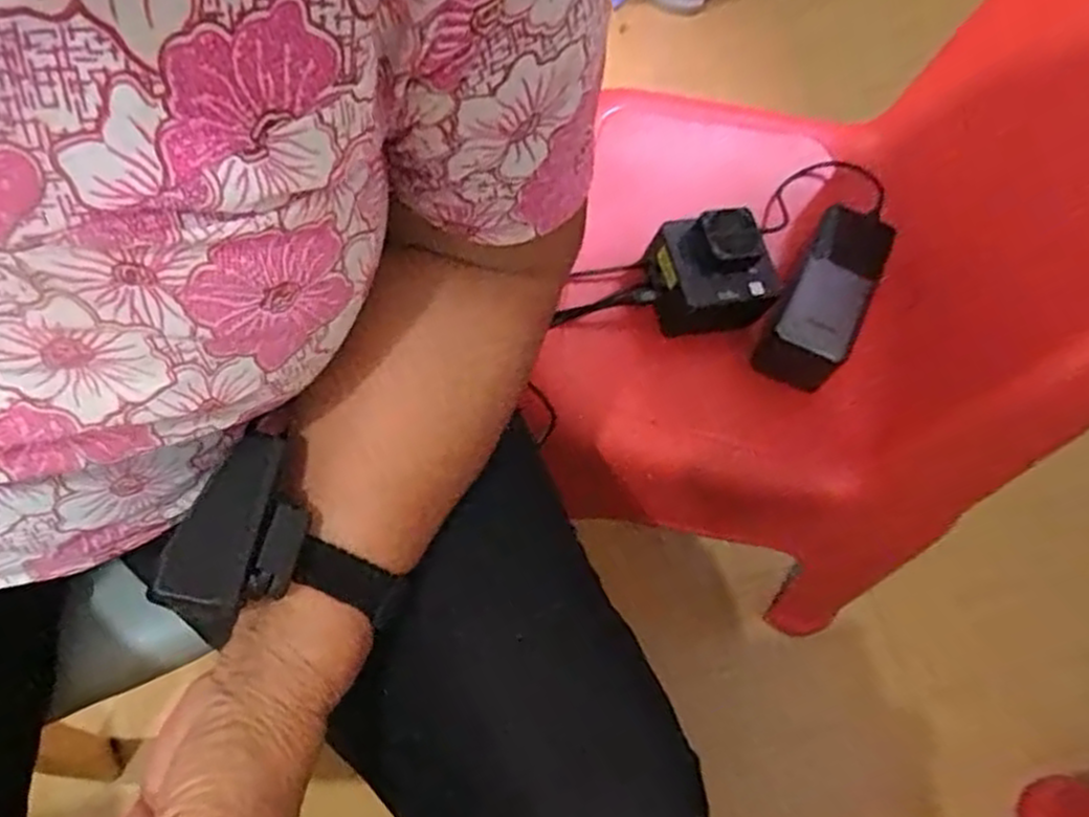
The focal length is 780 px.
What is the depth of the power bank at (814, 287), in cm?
56.9
